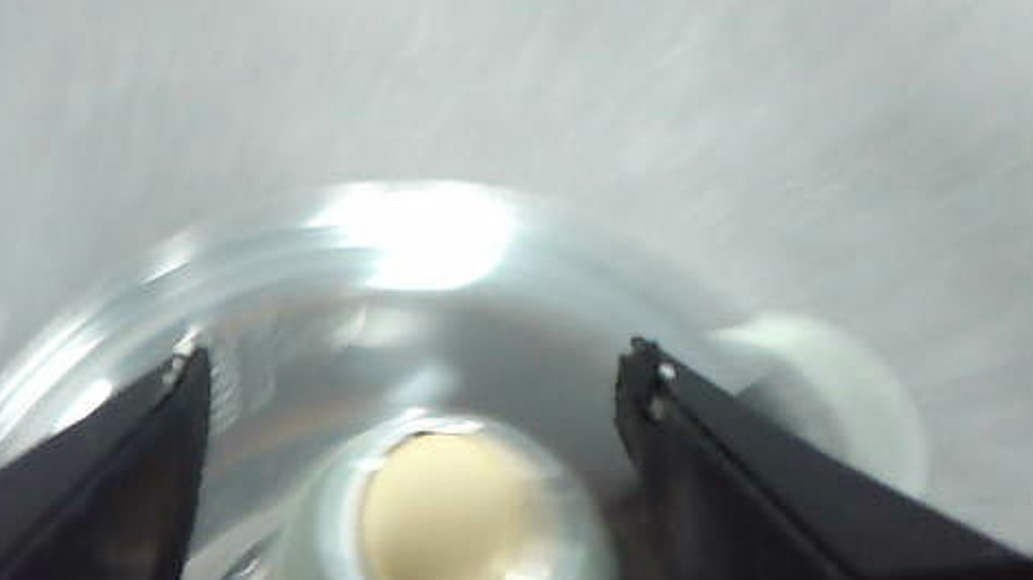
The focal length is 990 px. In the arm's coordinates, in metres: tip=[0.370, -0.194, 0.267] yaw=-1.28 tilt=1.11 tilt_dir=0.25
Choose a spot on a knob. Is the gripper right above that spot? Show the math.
Knob: at (445, 526)
Where the gripper would land: (389, 564)
Gap right in the image ≈ 0.010 m
Gap up in the image ≈ 0.006 m
Image right, in the arm's axes = (cos(yaw), sin(yaw)) = (cos(-1.28), sin(-1.28)) = (0.287, -0.958)
Image up, in the arm's axes = (-sin(yaw), cos(yaw)) = (0.958, 0.287)
Move = gap right × image right + gap up × image up = 0.010 × (0.287, -0.958) + 0.006 × (0.958, 0.287) = (0.009, -0.008) m
Target = tip + move = (0.370, -0.194) + (0.009, -0.008) = (0.379, -0.202) m
Length of the move = √(0.009² + (-0.008)²) = 0.012 m
Lined up (within 0.02 m)? 0.012 < 0.02, so yes
